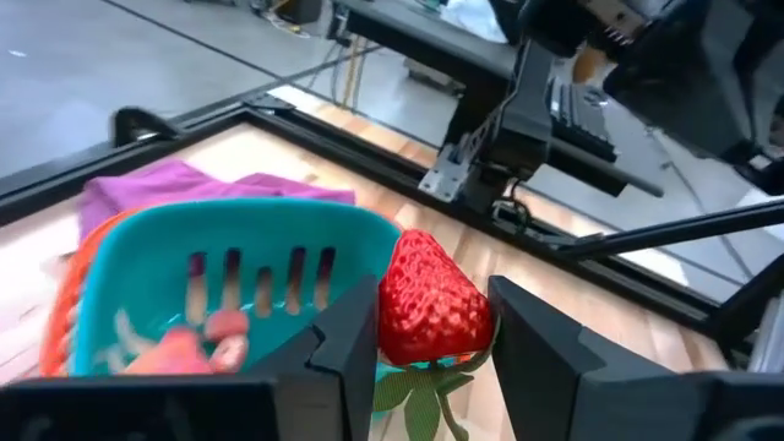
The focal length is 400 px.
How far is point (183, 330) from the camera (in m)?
0.297
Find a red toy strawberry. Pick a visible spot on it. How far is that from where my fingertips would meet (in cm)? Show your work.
Where the fingertips would meet: at (432, 293), depth ≈ 11.0 cm
Red toy strawberry: at (436, 325), depth ≈ 9.6 cm
Forward = object depth − fingertip depth = 9.6 − 11.0 = -1.4 cm
Right of the fingertips ≈ 0.0 cm
Down from the fingertips ≈ 0.5 cm
Straight-line distance = √(forward² + right² + down²) = √((-1.4)² + 0.0² + 0.5²) = 1.5 cm
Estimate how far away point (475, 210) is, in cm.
55.3
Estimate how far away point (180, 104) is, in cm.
217.0
